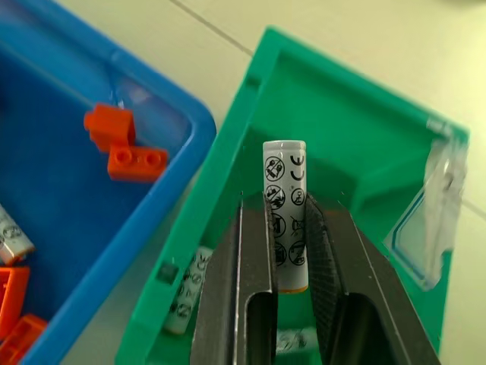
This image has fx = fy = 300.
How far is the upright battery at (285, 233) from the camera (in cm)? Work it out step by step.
True span ≈ 4.6 cm
Opposite edges: (284, 140), (286, 293)
Span in pixels = √((286 − 284)² + (293 − 140)²) = 153 px
Depth = focal length × true span / span in pixels = 300 × 4.6 / 153 = 9.0 cm
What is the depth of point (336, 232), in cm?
6.8
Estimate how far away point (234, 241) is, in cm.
6.8
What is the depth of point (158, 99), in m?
0.15
